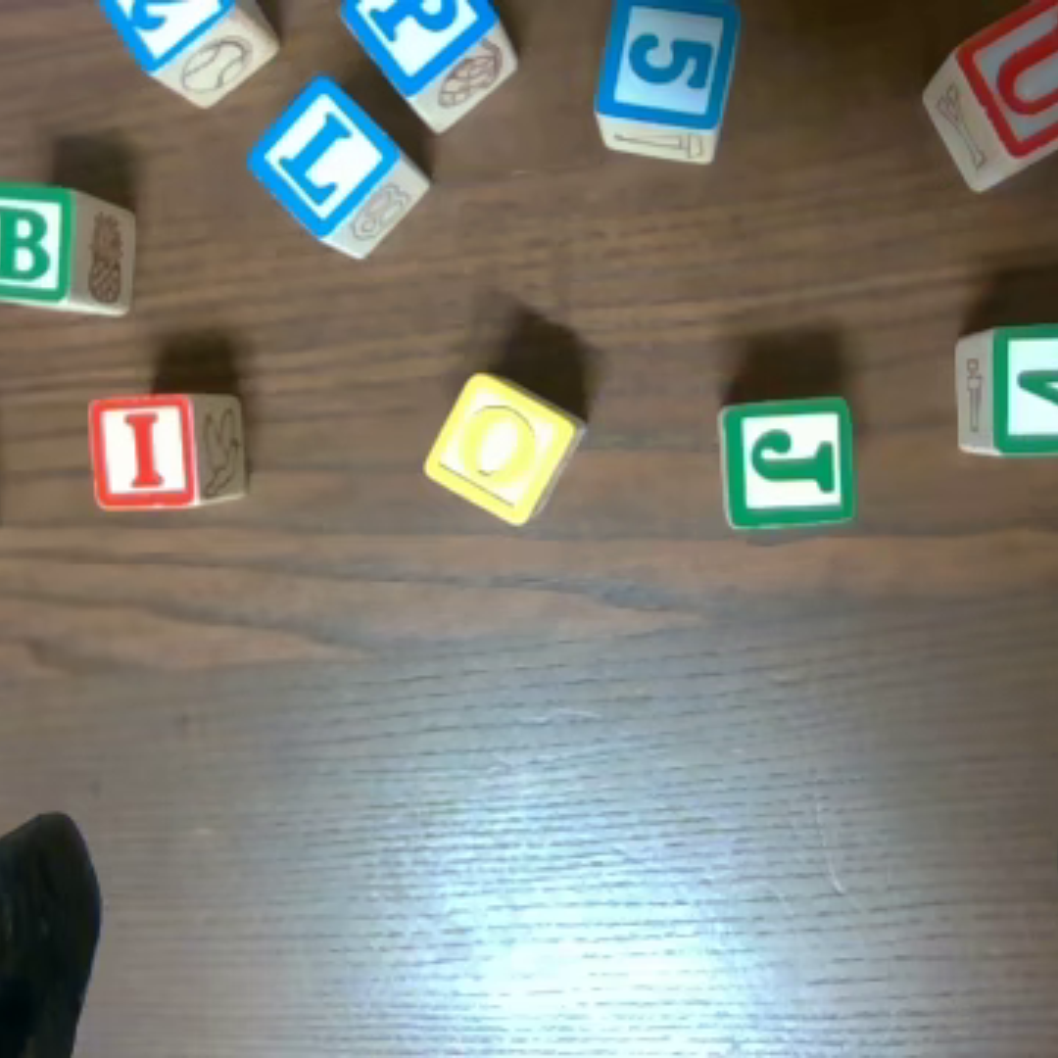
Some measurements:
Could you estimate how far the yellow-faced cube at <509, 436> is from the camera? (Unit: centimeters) 23.9 centimeters
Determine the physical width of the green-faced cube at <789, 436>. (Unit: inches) 1.2 inches
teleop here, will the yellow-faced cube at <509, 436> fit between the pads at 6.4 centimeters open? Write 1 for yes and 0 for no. 1
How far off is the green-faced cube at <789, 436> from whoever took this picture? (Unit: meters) 0.230 meters
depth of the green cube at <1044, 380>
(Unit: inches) 8.7 inches
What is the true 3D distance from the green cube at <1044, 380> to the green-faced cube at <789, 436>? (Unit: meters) 0.060 meters
